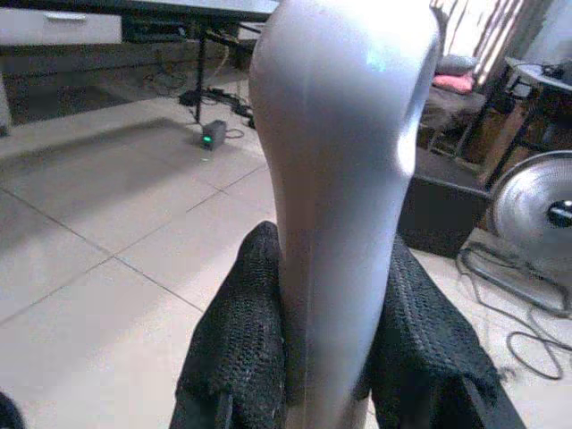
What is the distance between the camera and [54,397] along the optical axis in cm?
69.6

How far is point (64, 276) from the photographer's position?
903 mm

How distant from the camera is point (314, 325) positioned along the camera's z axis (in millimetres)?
62

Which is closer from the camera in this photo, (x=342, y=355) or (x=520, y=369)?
(x=342, y=355)

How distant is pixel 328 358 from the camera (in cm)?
6.5

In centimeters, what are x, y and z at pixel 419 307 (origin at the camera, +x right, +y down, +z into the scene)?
(2.2, 1.5, 6.1)

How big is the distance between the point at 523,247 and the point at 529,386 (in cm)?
50.5

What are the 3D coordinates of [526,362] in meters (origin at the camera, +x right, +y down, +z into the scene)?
(0.661, 0.399, 0.994)

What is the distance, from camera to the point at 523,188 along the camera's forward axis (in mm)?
1208

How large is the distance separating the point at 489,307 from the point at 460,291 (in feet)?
0.305

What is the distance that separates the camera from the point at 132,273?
0.952m

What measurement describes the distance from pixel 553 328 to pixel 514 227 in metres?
0.334

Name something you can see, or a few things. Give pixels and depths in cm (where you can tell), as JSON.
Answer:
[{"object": "white grip", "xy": [340, 161]}, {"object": "fan", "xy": [536, 215], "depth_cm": 118.3}]

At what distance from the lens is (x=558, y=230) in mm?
1157

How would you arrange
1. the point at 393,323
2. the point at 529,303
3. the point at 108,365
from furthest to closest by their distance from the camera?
the point at 529,303, the point at 108,365, the point at 393,323

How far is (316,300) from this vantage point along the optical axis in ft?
0.198

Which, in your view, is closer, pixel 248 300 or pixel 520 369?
pixel 248 300

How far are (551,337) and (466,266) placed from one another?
31.7cm
